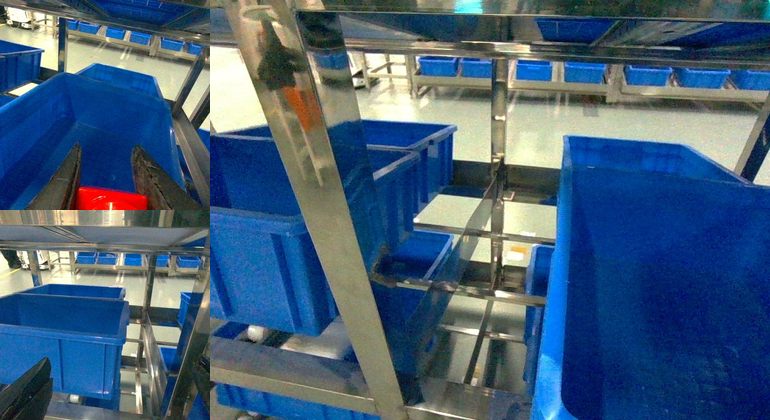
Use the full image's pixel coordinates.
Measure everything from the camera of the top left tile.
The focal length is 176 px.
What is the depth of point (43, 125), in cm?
50.1
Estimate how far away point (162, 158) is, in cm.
34.9
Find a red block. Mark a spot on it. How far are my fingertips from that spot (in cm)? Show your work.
Where the fingertips would meet: pixel (105, 148), depth ≈ 10.1 cm
Red block: pixel (111, 199), depth ≈ 6.8 cm
Ahead = object depth − fingertip depth = 6.8 − 10.1 = -3.3 cm
Right of the fingertips ≈ -0.1 cm
Down from the fingertips ≈ 1.2 cm
Total distance = √(ahead² + right² + down²) = √((-3.3)² + (-0.1)² + 1.2²) = 3.5 cm
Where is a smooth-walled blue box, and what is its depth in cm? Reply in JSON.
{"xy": [35, 140], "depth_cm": 47.9}
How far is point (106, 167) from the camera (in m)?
0.46
